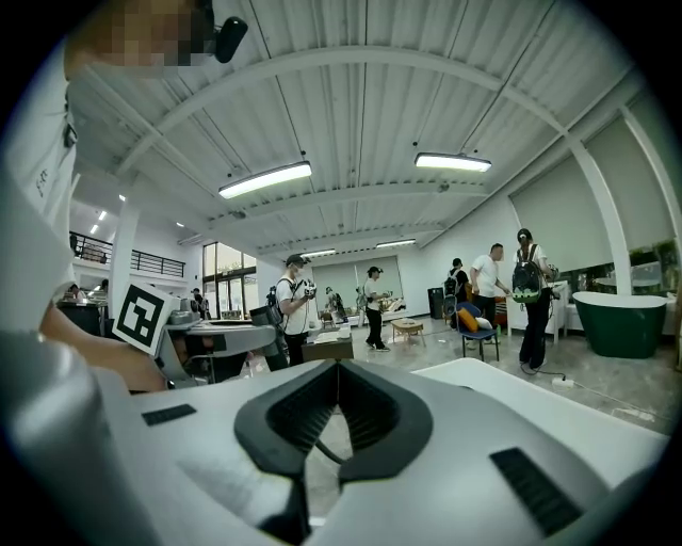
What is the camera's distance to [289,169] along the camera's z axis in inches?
56.76

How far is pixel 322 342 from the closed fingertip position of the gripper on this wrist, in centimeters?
134.4

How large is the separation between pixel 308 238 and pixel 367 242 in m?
1.62

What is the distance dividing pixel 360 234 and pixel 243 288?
145.04 inches

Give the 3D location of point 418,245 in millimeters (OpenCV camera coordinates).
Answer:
(2404, -1060, 4771)

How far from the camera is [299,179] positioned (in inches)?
79.87

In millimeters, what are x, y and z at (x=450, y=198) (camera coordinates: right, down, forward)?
(2290, -1705, 2851)

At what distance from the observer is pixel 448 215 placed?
12.037 feet

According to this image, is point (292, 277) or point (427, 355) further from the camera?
point (427, 355)

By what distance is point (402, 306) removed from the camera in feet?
15.15

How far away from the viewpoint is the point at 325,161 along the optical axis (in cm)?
178.2

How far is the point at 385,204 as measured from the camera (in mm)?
2977

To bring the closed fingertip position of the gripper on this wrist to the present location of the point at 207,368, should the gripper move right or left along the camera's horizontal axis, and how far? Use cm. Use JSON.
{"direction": "left", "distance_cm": 17.3}

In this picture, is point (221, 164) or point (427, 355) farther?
point (427, 355)

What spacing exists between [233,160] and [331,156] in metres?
1.18

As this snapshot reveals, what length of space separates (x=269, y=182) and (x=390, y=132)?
58.24 inches

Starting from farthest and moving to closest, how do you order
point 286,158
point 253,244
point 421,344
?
point 253,244 > point 421,344 > point 286,158

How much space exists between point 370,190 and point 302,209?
1.27 metres

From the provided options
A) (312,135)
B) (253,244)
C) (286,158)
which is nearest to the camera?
(312,135)

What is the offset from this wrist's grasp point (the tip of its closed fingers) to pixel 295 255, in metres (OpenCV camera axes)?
(-0.492, -0.314, 1.603)

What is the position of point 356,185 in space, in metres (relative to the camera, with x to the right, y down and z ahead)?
(0.229, -1.476, 2.318)

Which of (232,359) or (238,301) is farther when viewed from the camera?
(238,301)

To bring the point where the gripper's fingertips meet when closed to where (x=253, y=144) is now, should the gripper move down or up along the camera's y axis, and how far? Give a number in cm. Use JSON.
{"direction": "up", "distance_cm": 150.1}

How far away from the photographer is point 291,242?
13.717ft

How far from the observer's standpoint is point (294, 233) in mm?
3705

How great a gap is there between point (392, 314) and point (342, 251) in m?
2.36

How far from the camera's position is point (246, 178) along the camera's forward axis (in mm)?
1461
